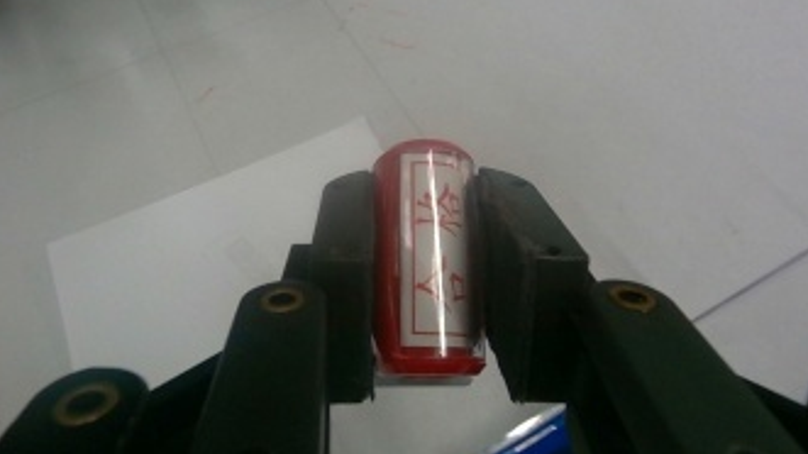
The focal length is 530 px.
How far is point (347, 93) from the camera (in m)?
0.26
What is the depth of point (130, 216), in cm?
22.7
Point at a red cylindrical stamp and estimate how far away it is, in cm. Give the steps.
Location: (425, 301)
Edge pixels: (417, 140), (432, 374)
Size in pixels = sqrt((432 - 417)^2 + (374 - 140)^2) = 234 px
Actual size: about 4.1 cm
Depth = focal length * actual size / size in pixels = 530 * 4.1 / 234 = 9.3 cm
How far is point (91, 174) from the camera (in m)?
0.24
